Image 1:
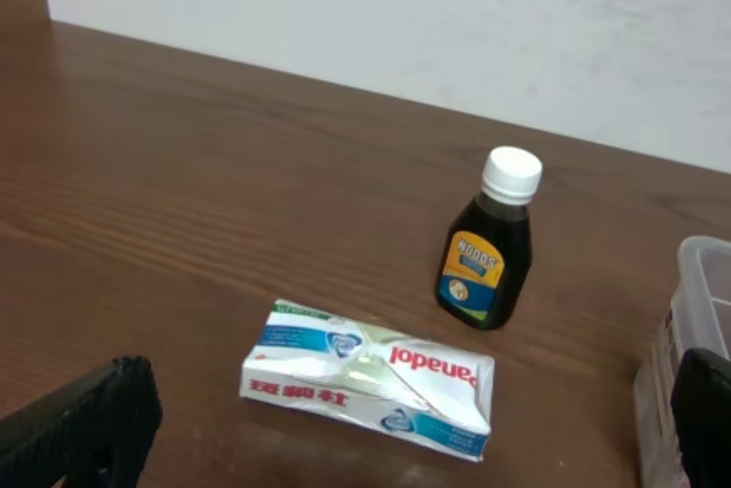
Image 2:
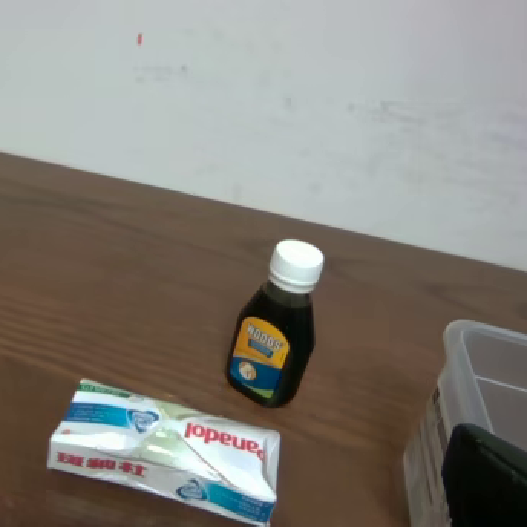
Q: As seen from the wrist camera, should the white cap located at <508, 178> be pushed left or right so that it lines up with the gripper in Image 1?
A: left
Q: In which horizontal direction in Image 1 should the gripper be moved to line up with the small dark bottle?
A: right
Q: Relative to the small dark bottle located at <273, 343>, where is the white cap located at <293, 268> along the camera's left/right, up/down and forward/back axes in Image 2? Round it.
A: right 1 cm, then up 5 cm, then back 2 cm
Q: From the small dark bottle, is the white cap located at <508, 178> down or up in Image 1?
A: up
